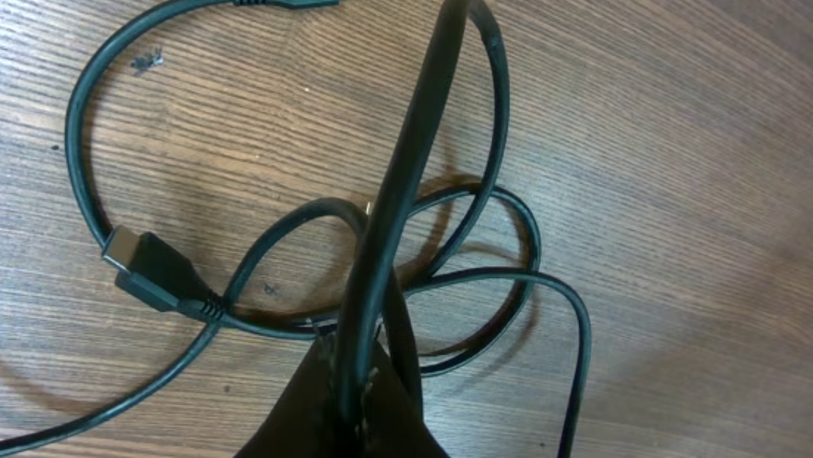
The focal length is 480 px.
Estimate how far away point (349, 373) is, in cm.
7.1
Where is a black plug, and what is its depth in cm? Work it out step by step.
Location: (159, 279)
Edge pixels: (106, 241), (222, 314)
Span in pixels = sqrt((222 - 106)**2 + (314 - 241)**2) = 137 px
Physical span ~ 5.4 cm
Depth = focal length * physical span / span in pixels = 480 * 5.4 / 137 = 18.9 cm
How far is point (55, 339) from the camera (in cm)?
18.9
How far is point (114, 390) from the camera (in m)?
0.201
